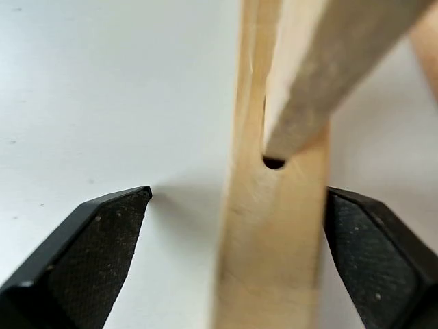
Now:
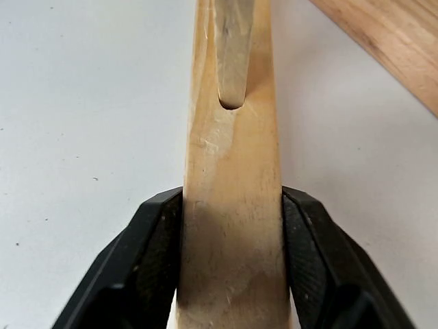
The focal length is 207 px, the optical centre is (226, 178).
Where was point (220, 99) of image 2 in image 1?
moved
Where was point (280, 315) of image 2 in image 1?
moved
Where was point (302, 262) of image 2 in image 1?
on the gripper
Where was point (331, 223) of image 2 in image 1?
on the gripper
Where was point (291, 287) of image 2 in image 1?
on the gripper
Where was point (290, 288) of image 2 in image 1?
on the gripper
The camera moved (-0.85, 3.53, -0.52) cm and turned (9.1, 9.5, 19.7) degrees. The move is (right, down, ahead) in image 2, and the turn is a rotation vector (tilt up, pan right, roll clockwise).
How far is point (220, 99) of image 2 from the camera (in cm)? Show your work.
In image 1: it moved, so can't triangulate
Estimated depth ~ 9.3 cm
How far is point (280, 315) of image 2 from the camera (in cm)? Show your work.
In image 1: it moved, so can't triangulate
Estimated depth ~ 6.9 cm
